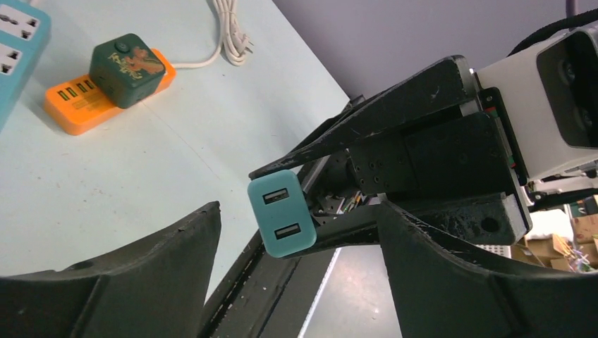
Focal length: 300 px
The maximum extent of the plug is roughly 41 mm.
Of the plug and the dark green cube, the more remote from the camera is the dark green cube.
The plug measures 26 mm across.
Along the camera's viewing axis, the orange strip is 340 mm out.
